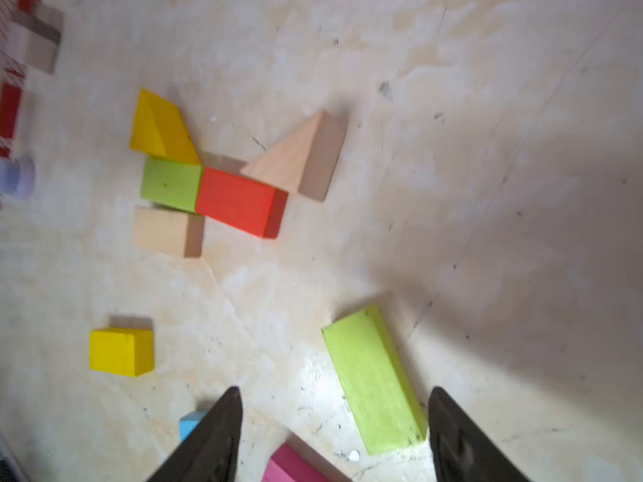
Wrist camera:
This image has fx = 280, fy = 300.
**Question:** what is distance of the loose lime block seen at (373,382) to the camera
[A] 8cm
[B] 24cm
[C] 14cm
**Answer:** [C]

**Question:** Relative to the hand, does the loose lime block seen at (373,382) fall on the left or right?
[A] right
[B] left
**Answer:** [A]

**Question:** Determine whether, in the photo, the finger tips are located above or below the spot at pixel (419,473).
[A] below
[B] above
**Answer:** [B]

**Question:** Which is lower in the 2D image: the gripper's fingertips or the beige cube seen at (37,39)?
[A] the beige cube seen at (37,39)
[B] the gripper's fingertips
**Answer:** [B]

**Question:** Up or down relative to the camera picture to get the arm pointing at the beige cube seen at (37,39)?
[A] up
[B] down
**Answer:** [A]

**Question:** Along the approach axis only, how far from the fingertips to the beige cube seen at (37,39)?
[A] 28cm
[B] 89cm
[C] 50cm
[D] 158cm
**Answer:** [A]

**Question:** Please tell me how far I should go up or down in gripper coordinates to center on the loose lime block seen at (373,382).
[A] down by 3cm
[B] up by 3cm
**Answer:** [A]

